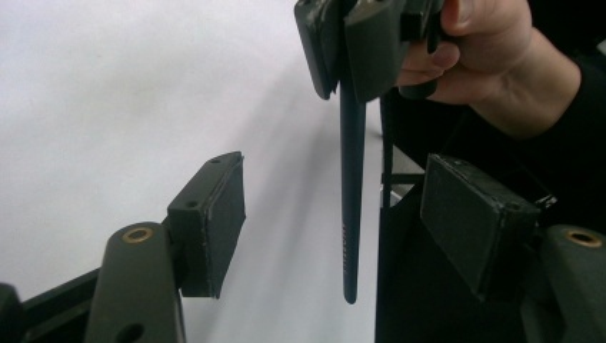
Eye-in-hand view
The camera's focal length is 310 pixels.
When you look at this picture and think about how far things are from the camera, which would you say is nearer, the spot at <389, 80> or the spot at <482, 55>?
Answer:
the spot at <389, 80>
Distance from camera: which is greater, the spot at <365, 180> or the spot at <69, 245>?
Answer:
the spot at <365, 180>
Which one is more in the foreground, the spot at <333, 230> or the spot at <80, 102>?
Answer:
the spot at <80, 102>
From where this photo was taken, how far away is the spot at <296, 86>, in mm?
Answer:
302 mm
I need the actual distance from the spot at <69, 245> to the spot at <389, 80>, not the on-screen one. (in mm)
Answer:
143 mm
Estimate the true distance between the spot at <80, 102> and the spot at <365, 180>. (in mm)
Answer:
217 mm
